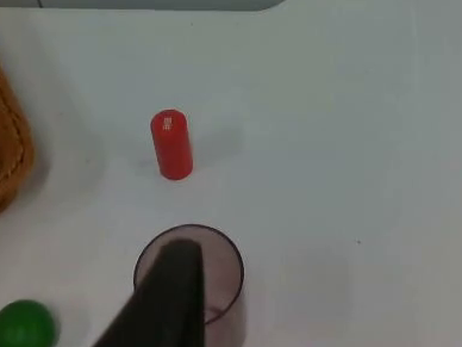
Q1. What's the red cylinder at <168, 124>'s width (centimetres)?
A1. Close to 2.7 centimetres.

